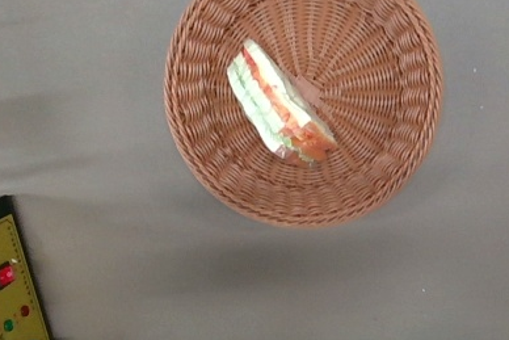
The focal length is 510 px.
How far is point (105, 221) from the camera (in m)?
0.64
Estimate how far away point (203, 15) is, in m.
0.52
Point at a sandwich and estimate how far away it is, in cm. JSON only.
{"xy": [277, 104], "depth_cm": 48.7}
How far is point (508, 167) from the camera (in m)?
0.60
